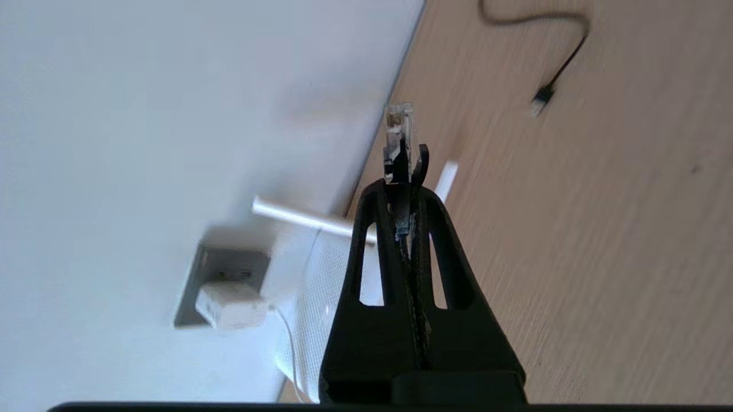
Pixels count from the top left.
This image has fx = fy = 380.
The camera sees the wall socket at (x=202, y=269) at a depth of 384 millimetres.
In reality, the adapter at (x=231, y=305) is 49 millimetres wide.
The real-world length of the adapter at (x=231, y=305) comes to approximately 72 millimetres.
From the camera's viewpoint, the farther of the router at (x=320, y=286) and the adapter at (x=231, y=305) is the router.
